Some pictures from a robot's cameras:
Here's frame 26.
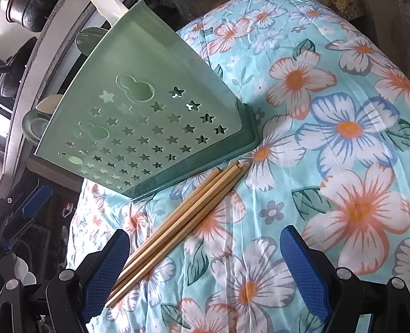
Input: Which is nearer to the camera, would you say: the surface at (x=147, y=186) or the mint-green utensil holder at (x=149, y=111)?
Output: For the surface at (x=147, y=186) versus the mint-green utensil holder at (x=149, y=111), closer to the camera is the mint-green utensil holder at (x=149, y=111).
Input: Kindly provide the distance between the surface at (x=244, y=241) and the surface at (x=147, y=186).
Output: The surface at (x=147, y=186) lies at a distance from the surface at (x=244, y=241) of about 0.137 m.
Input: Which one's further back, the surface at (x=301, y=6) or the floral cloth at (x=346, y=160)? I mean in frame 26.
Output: Between the floral cloth at (x=346, y=160) and the surface at (x=301, y=6), the one that lies farther from the camera is the surface at (x=301, y=6).
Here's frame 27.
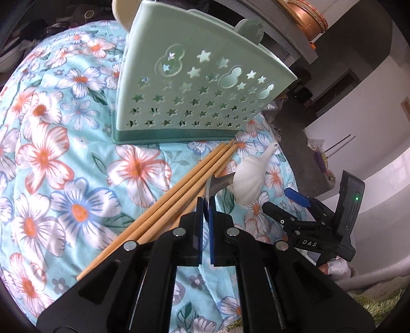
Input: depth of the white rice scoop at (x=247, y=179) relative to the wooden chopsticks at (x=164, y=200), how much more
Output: Behind the wooden chopsticks at (x=164, y=200), at a greater camera distance, sits the white rice scoop at (x=247, y=179), by 0.047 m.
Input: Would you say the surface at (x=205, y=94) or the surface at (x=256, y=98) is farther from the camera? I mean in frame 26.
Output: Checking the surface at (x=205, y=94) against the surface at (x=256, y=98), the farther from the camera turns out to be the surface at (x=256, y=98).
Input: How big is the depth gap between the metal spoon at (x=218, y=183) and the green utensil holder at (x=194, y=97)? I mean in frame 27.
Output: The metal spoon at (x=218, y=183) is more remote from the camera than the green utensil holder at (x=194, y=97) by 0.030 m.
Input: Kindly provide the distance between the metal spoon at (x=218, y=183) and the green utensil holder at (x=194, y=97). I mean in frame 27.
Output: The distance of the metal spoon at (x=218, y=183) from the green utensil holder at (x=194, y=97) is about 0.092 m.
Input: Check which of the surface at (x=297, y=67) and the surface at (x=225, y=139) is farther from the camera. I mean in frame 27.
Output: As for the surface at (x=297, y=67) and the surface at (x=225, y=139), the farther away is the surface at (x=297, y=67).
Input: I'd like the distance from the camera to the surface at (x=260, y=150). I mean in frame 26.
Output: The estimated depth of the surface at (x=260, y=150) from the camera is 0.172 m.
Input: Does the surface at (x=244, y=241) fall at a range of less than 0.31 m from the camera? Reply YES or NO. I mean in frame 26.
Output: YES.
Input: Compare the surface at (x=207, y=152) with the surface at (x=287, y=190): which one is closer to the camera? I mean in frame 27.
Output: Comparing the surface at (x=207, y=152) with the surface at (x=287, y=190), the nearer to the camera is the surface at (x=207, y=152).
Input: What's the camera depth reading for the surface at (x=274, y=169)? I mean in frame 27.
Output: The range from the camera to the surface at (x=274, y=169) is 0.272 m.
